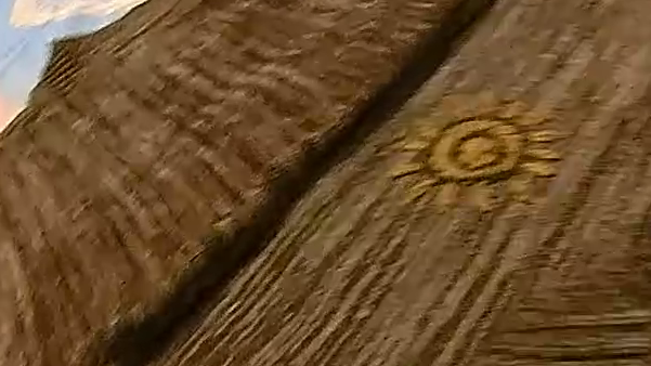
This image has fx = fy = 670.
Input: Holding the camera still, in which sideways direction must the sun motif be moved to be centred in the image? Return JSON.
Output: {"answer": "left"}
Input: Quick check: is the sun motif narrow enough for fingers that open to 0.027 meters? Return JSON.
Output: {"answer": false}
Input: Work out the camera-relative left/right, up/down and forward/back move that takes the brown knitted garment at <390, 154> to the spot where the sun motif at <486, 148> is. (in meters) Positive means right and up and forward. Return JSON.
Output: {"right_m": 0.030, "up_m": 0.001, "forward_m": -0.006}
